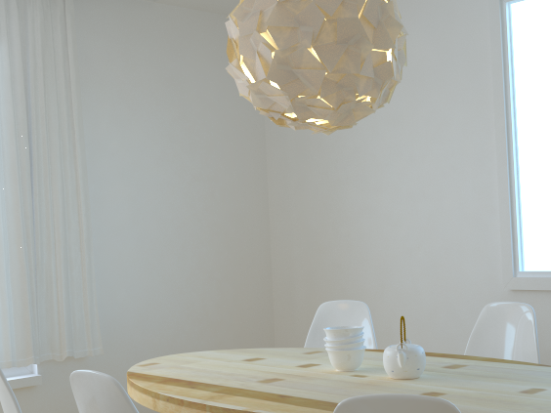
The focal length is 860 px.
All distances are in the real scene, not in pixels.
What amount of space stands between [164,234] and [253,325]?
916 mm

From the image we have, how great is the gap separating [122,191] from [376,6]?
2703mm

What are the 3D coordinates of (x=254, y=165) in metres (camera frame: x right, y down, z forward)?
(-0.14, -0.28, 5.83)

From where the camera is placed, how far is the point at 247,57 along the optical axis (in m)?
2.89

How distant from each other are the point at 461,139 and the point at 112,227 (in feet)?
6.78

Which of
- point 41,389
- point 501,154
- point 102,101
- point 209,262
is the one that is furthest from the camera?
point 209,262

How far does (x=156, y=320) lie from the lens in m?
5.25

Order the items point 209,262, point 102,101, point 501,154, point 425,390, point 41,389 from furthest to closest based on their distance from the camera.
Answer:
point 209,262 > point 102,101 > point 41,389 > point 501,154 > point 425,390

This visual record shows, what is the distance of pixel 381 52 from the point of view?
2.84 metres

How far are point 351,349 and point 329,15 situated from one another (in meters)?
1.18

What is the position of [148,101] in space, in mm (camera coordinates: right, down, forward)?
(-771, -640, 5304)

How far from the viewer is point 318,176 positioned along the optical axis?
5521 mm

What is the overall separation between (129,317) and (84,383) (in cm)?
283

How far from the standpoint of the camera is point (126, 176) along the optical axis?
5.17m

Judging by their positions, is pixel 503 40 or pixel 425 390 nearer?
pixel 425 390

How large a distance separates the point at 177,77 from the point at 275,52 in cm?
277

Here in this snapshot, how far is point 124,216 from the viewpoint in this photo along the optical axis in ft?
16.9

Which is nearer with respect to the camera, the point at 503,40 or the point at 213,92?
the point at 503,40

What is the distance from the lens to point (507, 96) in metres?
4.42

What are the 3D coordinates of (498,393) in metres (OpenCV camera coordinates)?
(0.67, 0.56, 2.56)

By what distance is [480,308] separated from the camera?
4596 millimetres

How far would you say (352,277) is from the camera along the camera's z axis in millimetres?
5309

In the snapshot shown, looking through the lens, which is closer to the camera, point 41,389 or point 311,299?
point 41,389
